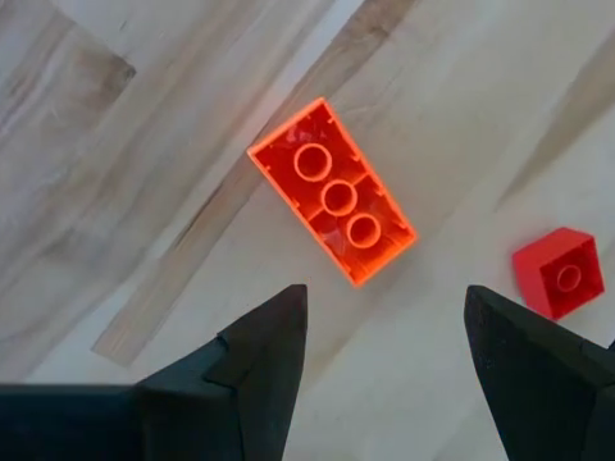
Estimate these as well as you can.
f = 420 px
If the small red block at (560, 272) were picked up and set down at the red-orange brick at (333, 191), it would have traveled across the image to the left.
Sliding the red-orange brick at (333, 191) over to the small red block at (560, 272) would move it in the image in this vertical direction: down.
